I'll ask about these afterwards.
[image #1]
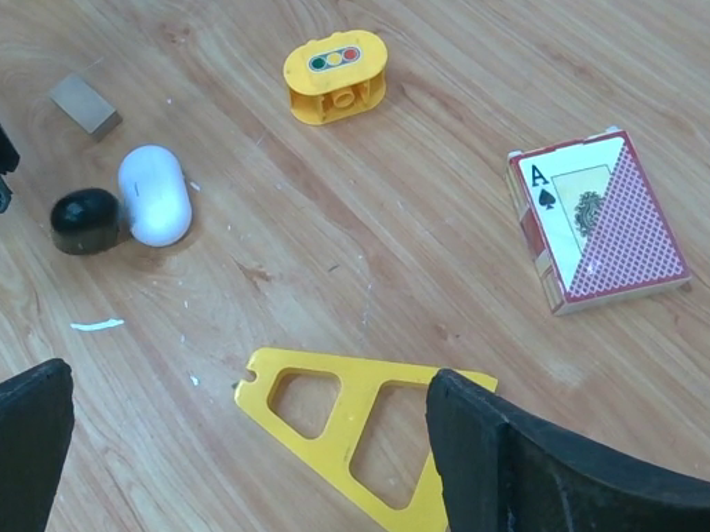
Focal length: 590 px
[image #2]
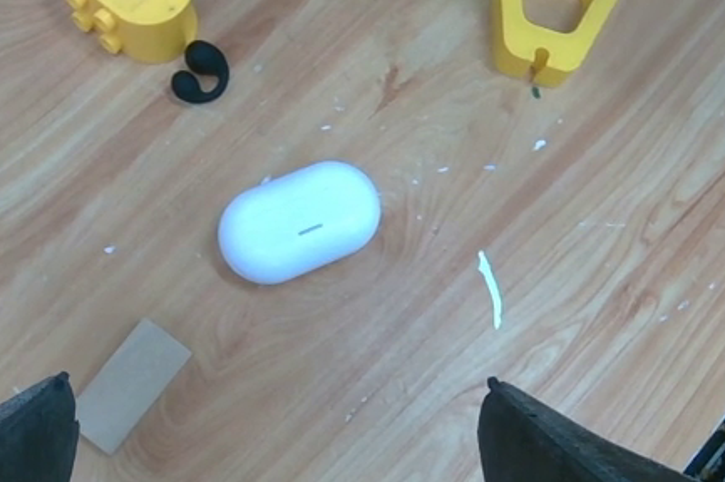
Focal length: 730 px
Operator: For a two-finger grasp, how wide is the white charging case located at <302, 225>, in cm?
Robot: 4
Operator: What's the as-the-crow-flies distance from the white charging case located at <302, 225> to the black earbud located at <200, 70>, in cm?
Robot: 9
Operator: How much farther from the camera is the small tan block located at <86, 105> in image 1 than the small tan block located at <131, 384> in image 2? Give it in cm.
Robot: 12
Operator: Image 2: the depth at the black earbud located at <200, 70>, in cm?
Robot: 31
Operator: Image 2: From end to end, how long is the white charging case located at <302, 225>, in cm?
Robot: 7
